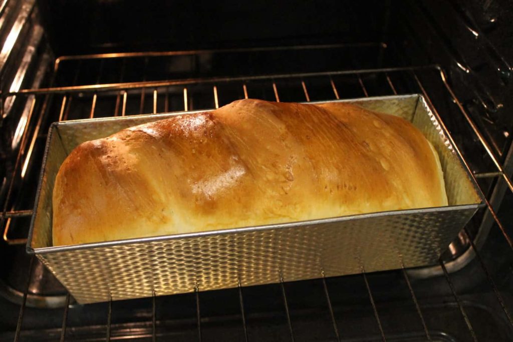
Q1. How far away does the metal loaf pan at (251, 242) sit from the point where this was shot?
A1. 50.3cm

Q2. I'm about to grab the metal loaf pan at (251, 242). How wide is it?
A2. 12.6cm

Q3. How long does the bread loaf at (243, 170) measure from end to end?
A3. 26.8cm

